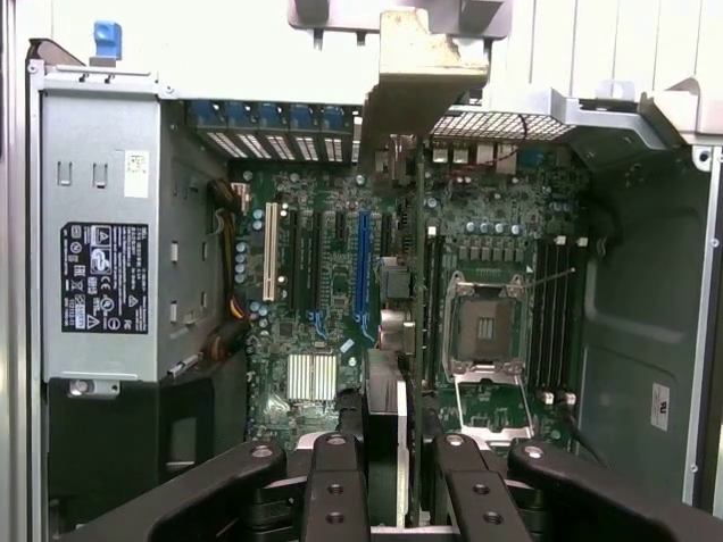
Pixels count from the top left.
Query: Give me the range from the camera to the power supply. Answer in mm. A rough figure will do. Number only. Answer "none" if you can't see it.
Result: 256
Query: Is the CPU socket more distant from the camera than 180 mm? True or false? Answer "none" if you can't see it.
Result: True.
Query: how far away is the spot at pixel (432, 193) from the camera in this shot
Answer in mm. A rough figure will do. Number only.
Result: 407
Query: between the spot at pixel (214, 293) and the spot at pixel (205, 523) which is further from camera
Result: spot at pixel (214, 293)
